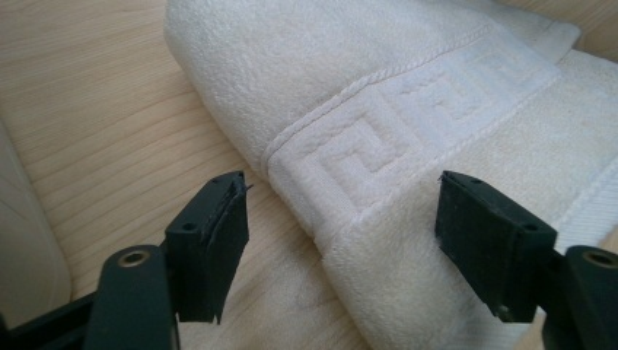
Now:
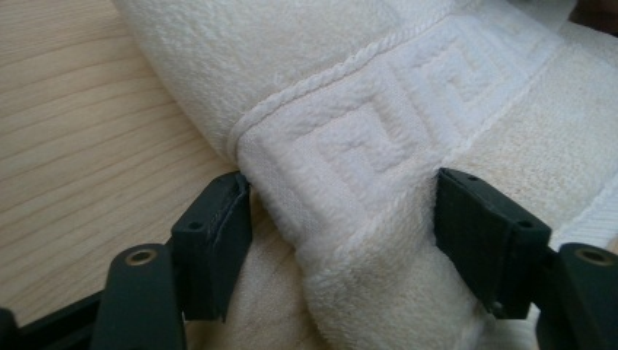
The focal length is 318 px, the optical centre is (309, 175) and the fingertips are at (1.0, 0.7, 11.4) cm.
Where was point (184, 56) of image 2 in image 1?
[229, 107]
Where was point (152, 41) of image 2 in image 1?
[210, 99]
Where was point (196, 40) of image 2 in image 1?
[235, 95]
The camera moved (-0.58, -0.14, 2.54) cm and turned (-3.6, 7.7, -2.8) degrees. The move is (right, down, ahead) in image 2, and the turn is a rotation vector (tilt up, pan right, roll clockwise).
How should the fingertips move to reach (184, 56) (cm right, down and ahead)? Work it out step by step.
Match in image 1: (229, 107)
Lens distortion: small
Corrected for the turn = (229, 107) rotated by (3.6, -7.7, 2.8) degrees = (184, 77)
Disparity in y = 77 - 56 = 21 px
Pixels from centre = 77 - 175 = -98 px
Depth = (focal length * move down - pixels from centre * move ahead) / disparity = (318 * (-0.14) - (-98) * 2.54) / 21 = (-44.52 - (-248.92)) / 21 = 204.4 / 21 = 9.7 cm
Right of the camera = (x - centre x) * depth / focal length = (184 - 309) * 9.7 / 318 = -3.8 cm
Down from the camera = (y - centre y) * depth / focal length = (56 - 175) * 9.7 / 318 = -3.6 cm
From the fingertips = (right, down, depth) - fingertips = (-3.8, -3.6, 9.7) - (1.0, 0.7, 11.4) = (-4.8, -4.3, -1.7) cm
Between the fingers? no
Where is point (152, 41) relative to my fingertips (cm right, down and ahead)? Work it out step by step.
Match in image 1: (210, 99)
Lens distortion: small
Corrected for the turn = (210, 99) rotated by (3.6, -7.7, 2.8) degrees = (163, 67)
Disparity in y = 67 - 41 = 26 px
Pixels from centre = 67 - 175 = -108 px
Depth = (focal length * move down - pixels from centre * move ahead) / disparity = (318 * (-0.14) - (-108) * 2.54) / 26 = (-44.52 - (-274.32)) / 26 = 229.8 / 26 = 8.8 cm
Right of the camera = (x - centre x) * depth / focal length = (152 - 309) * 8.8 / 318 = -4.3 cm
Down from the camera = (y - centre y) * depth / focal length = (41 - 175) * 8.8 / 318 = -3.7 cm
From the fingertips = (right, down, depth) - fingertips = (-4.3, -3.7, 8.8) - (1.0, 0.7, 11.4) = (-5.3, -4.4, -2.6) cm
Between the fingers? no
